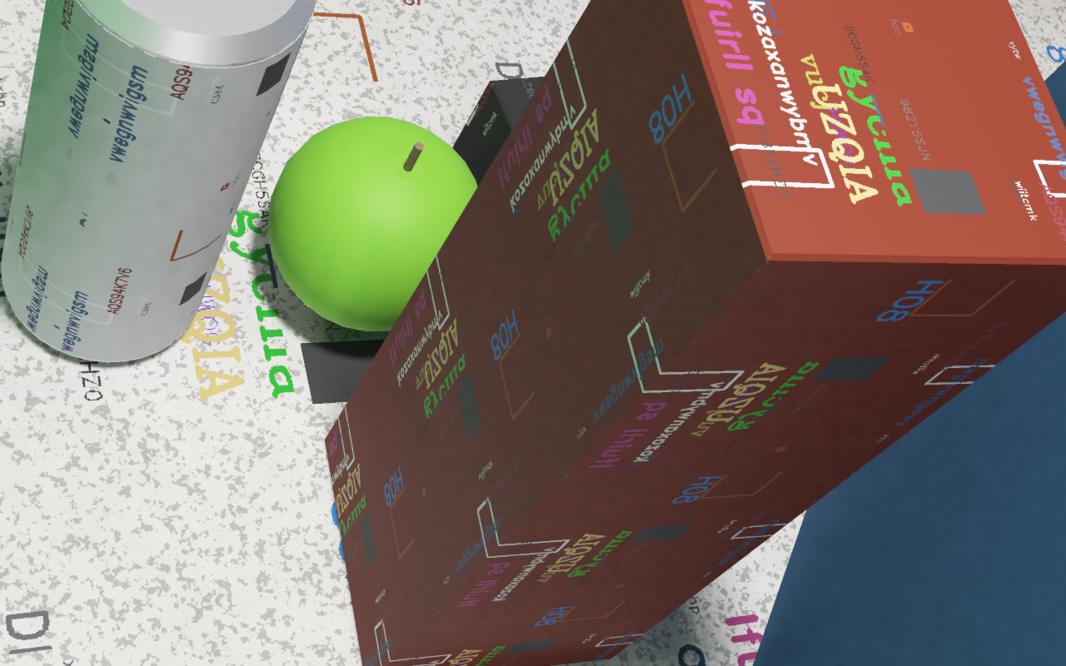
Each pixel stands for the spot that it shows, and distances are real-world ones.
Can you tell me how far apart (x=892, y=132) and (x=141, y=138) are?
0.16 meters

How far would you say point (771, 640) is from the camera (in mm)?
429

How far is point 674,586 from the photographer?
1.196 feet

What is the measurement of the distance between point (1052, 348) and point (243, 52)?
0.661 ft

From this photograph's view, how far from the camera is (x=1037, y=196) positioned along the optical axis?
24.9cm

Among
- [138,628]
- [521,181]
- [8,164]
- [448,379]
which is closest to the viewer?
[521,181]

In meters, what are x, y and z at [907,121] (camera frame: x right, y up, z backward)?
(0.061, 0.034, -0.246)

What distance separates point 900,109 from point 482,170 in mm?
220

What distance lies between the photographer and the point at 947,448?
0.39 m

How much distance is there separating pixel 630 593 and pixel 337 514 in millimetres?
89

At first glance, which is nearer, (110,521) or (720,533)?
(720,533)

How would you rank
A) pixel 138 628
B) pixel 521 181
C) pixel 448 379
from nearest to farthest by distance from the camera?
1. pixel 521 181
2. pixel 448 379
3. pixel 138 628

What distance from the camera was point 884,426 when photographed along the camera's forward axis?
0.29m

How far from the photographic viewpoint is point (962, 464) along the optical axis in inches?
14.75

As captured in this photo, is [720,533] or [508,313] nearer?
[508,313]

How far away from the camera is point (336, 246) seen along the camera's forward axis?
1.301 feet

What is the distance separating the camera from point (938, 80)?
0.835ft

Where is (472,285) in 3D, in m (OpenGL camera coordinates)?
(-0.013, 0.010, -0.320)

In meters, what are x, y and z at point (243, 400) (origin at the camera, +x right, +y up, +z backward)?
(-0.079, -0.019, -0.413)

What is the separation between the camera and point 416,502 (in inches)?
13.83

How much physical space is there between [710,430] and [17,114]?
249 millimetres

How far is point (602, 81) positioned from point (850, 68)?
4.4cm
